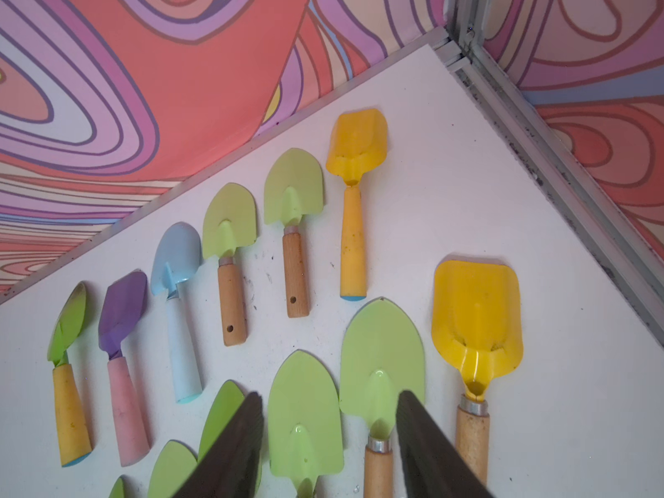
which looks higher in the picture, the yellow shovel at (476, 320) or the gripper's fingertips the yellow shovel at (476, 320)
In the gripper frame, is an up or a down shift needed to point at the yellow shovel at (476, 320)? down
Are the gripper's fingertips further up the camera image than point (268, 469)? yes
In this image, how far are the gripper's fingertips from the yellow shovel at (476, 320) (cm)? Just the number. 17.6
